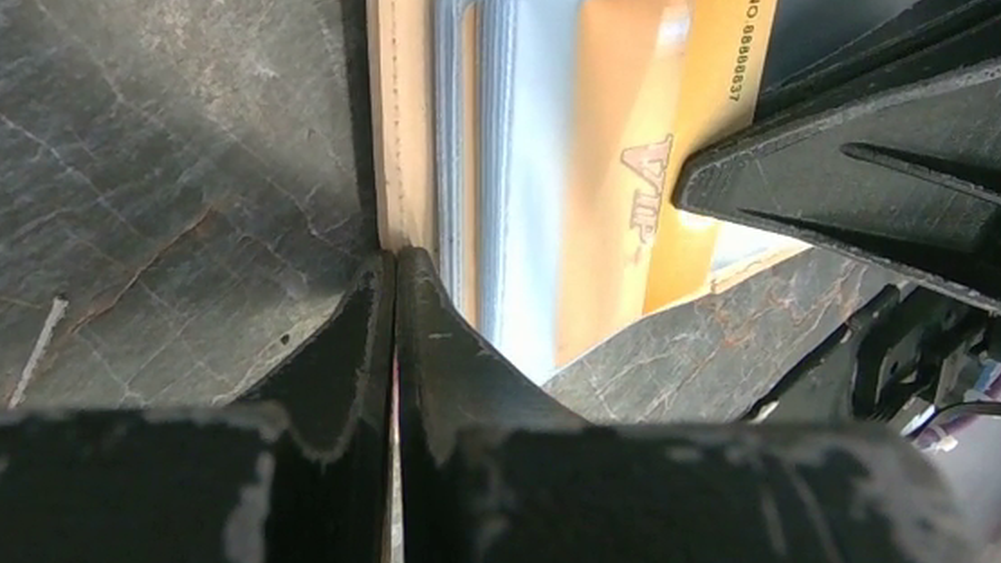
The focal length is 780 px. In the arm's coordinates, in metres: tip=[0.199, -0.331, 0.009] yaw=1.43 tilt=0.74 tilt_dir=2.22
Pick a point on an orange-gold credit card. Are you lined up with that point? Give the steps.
Orange-gold credit card: pixel (666, 130)
Where the gripper would land, going straight down: (385, 259)
Gap right in the image ≈ 0.063 m
Gap up in the image ≈ 0.018 m
Image right, in the arm's axes = (cos(yaw), sin(yaw)) = (cos(1.43), sin(1.43)) = (0.140, 0.990)
Image up, in the arm's axes = (-sin(yaw), cos(yaw)) = (-0.990, 0.140)
Move = gap right × image right + gap up × image up = 0.063 × (0.140, 0.990) + 0.018 × (-0.990, 0.140) = (-0.009, 0.065) m
Goal = tip + move = (0.199, -0.331) + (-0.009, 0.065) = (0.190, -0.266) m
Length of the move = √((-0.009)² + 0.065²) = 0.066 m
Lined up (within 0.02 m)? 0.066 ≥ 0.02, so no
